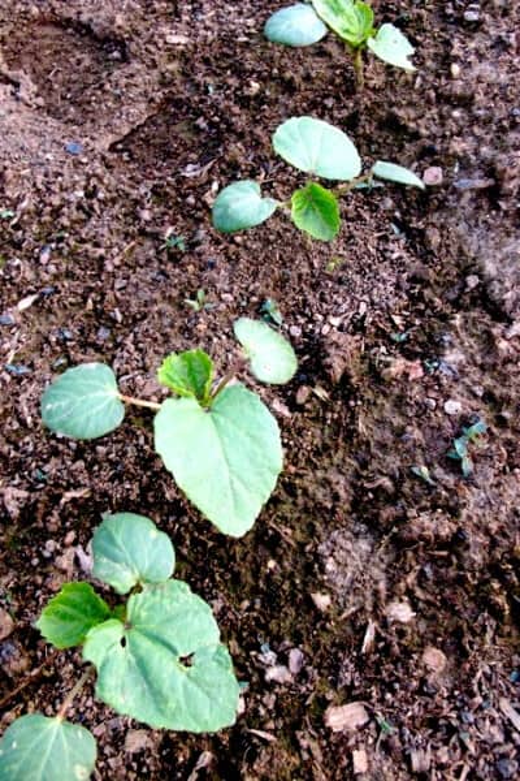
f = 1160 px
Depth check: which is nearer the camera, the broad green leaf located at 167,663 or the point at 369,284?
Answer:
the broad green leaf located at 167,663
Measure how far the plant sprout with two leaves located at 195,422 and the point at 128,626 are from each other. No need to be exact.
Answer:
~80 mm
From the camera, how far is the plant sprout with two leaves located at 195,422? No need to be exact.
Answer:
~443 mm
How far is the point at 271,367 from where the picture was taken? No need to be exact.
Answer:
~472 mm
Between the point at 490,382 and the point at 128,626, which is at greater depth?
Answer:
the point at 490,382
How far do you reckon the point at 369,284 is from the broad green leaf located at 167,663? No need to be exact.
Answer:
~238 mm
